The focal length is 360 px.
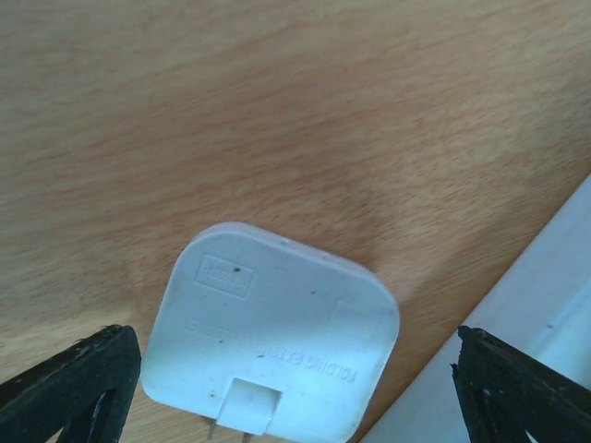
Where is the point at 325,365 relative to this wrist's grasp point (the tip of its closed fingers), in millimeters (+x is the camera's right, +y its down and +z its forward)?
(9, 8, 8)

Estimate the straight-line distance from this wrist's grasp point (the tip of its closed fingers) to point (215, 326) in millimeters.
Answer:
22

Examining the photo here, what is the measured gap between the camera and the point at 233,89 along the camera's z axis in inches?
4.04

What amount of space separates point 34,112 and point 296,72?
72 millimetres

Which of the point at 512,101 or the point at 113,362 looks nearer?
the point at 113,362

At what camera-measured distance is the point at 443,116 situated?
11.3 cm

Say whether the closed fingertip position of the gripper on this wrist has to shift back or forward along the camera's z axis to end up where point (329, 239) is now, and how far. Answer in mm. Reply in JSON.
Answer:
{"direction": "forward", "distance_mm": 20}

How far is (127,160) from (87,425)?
0.218 feet

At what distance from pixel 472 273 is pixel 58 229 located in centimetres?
13.3

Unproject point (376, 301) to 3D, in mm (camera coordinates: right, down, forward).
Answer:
(24, 24, 103)

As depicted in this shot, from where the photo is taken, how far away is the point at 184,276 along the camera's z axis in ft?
0.30

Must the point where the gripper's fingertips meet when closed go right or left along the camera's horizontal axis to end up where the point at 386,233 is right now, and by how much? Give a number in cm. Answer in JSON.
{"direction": "right", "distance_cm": 3.0}

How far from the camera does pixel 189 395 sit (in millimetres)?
98

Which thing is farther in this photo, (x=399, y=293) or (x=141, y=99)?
(x=399, y=293)

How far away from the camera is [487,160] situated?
0.12 metres

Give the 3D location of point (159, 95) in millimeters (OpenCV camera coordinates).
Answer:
(-37, -34, 100)

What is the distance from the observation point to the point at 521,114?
0.12m

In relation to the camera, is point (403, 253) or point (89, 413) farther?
point (403, 253)

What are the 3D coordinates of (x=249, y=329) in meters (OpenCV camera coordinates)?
(-0.012, 0.030, 0.098)

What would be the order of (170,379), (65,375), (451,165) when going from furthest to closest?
(451,165), (170,379), (65,375)

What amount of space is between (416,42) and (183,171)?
7.9 cm

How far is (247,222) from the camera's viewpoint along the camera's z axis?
111mm

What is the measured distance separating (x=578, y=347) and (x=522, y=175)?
0.180 ft

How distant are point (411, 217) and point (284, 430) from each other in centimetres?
7.6

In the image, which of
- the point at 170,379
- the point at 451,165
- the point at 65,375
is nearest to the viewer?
the point at 65,375

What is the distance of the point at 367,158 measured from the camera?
0.369ft

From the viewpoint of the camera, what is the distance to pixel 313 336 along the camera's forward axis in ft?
0.33
